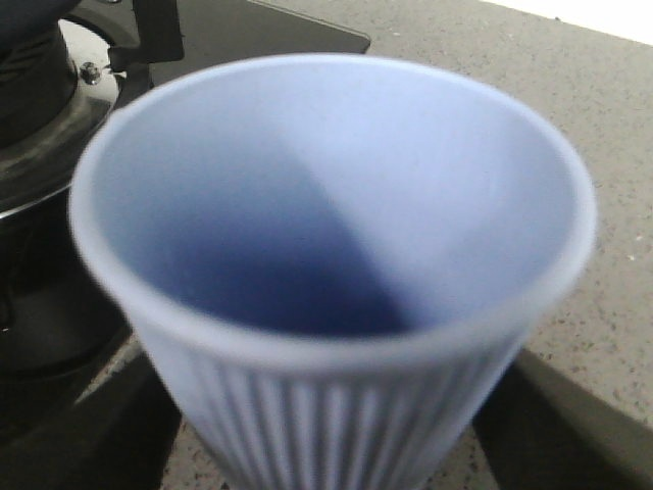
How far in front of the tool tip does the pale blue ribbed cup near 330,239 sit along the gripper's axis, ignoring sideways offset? About 0.036 m.
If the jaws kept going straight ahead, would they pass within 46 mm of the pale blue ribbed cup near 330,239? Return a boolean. true
